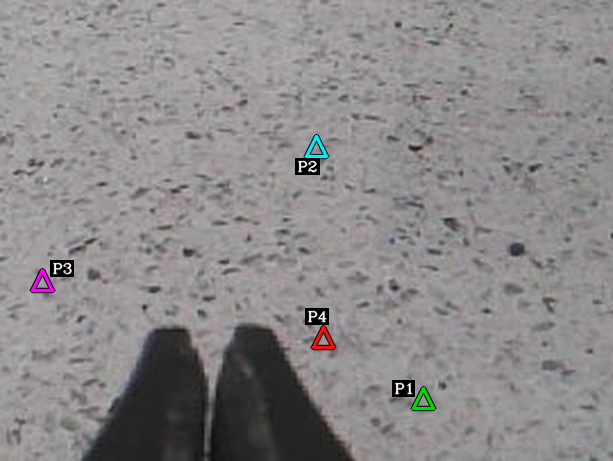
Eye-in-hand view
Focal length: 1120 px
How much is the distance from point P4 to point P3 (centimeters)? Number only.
5.0
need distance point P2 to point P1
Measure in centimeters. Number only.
6.4
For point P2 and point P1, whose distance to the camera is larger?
point P2
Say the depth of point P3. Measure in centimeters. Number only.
19.6
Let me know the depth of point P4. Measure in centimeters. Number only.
19.0
